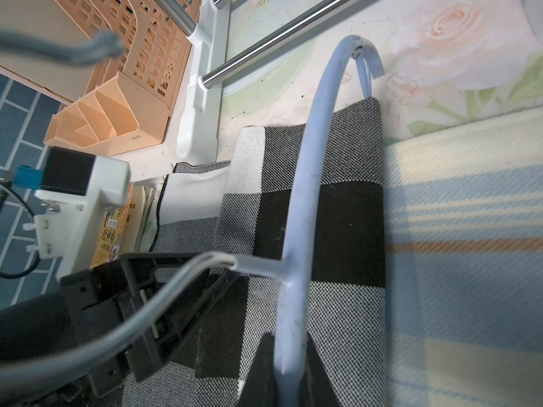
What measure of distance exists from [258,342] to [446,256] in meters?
0.156

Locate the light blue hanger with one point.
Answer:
(298, 211)

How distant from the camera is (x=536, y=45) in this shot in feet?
0.556

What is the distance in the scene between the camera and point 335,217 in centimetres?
18.6

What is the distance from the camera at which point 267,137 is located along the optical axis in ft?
0.854

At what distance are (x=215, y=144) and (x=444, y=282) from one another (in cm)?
30.3

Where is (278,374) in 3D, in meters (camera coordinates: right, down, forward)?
(0.002, 0.049, 0.068)

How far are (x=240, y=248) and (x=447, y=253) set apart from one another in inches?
6.76

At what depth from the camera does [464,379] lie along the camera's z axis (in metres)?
0.126

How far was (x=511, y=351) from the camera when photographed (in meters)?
0.120

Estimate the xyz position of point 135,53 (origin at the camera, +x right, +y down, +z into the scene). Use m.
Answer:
(-0.222, -0.229, 0.392)

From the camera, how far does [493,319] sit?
127mm

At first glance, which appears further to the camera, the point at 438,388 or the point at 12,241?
the point at 12,241

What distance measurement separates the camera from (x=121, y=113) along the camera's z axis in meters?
0.443

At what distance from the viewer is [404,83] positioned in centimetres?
21.8

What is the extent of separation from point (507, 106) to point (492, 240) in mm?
103

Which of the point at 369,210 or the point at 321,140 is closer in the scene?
the point at 321,140

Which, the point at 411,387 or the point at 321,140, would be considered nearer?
the point at 321,140
